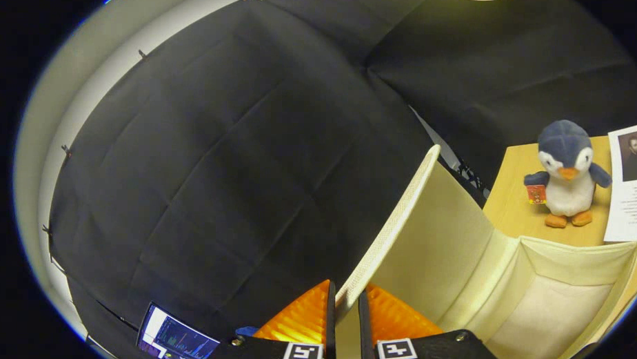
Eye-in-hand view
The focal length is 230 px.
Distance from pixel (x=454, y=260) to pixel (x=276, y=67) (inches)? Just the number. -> 33.9
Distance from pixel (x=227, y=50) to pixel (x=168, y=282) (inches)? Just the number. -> 40.6
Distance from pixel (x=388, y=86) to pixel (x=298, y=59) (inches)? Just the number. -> 15.1
